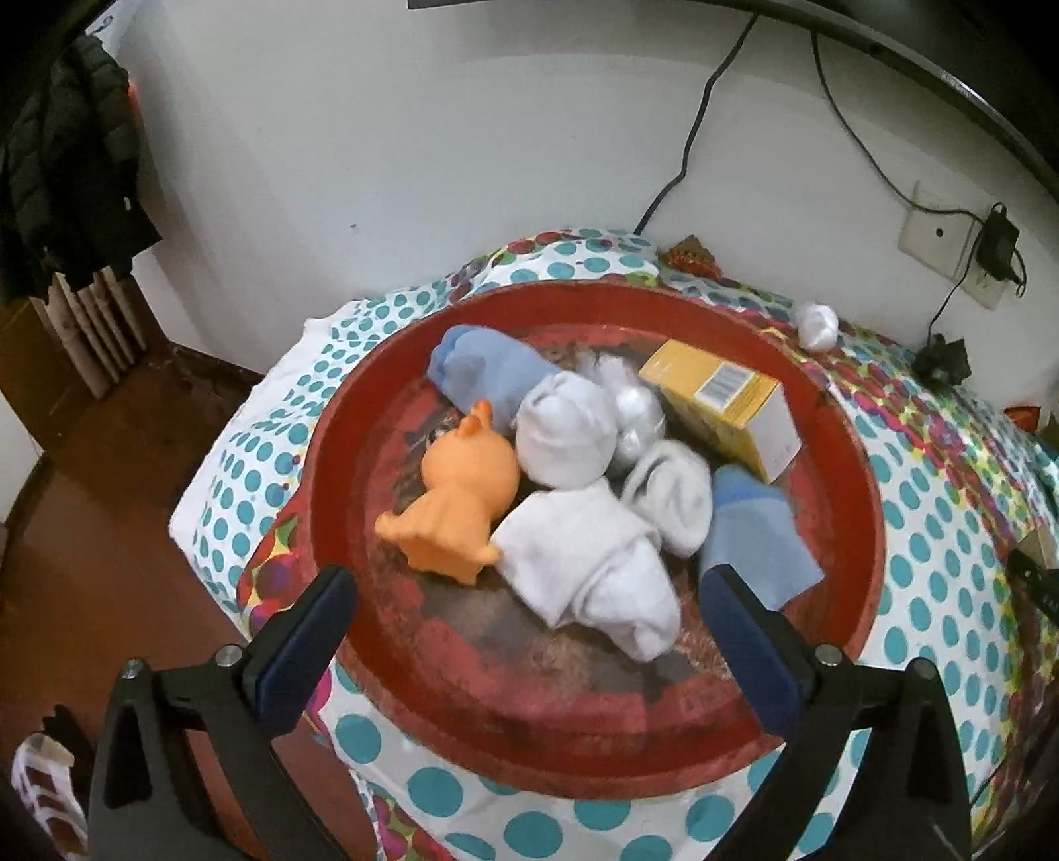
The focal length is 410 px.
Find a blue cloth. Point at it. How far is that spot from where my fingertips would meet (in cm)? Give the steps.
Where the fingertips would meet: at (527, 556), depth ≈ 13.1 cm
Blue cloth: at (476, 363), depth ≈ 22.8 cm
Ahead = object depth − fingertip depth = 22.8 − 13.1 = 9.7 cm
Right of the fingertips ≈ -3.0 cm
Down from the fingertips ≈ -8.4 cm
Straight-line distance = √(ahead² + right² + down²) = √(9.7² + (-3.0)² + (-8.4)²) = 13.2 cm
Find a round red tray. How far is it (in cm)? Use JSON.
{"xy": [523, 704], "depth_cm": 15.2}
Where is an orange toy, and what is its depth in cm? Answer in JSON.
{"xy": [468, 470], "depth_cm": 17.6}
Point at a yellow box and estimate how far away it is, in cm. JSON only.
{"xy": [729, 405], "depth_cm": 16.6}
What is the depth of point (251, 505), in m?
0.35
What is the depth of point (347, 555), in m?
0.19
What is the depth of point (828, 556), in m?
0.18
